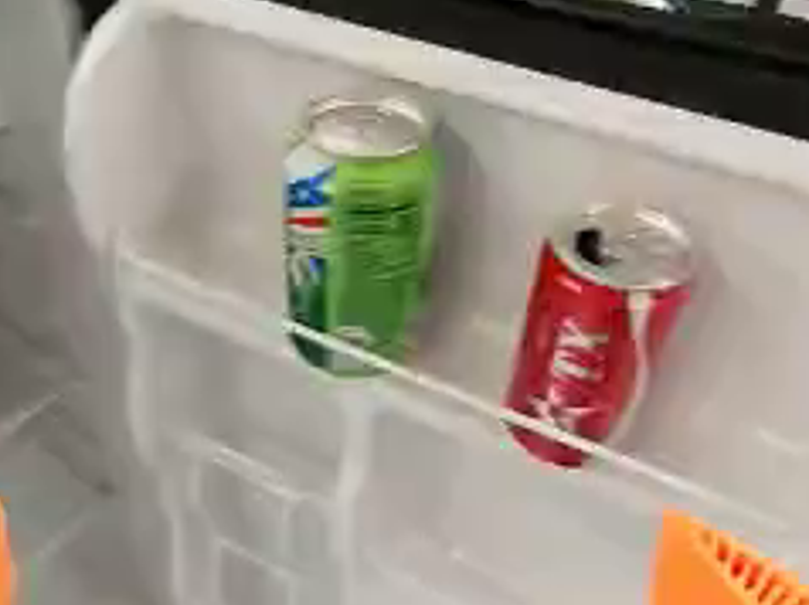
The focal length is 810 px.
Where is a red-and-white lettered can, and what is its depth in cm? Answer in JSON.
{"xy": [616, 270], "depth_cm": 28.7}
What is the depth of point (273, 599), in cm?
60.1
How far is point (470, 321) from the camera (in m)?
0.375
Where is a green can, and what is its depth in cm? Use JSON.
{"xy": [358, 158], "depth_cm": 31.0}
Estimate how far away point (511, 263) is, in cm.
34.8
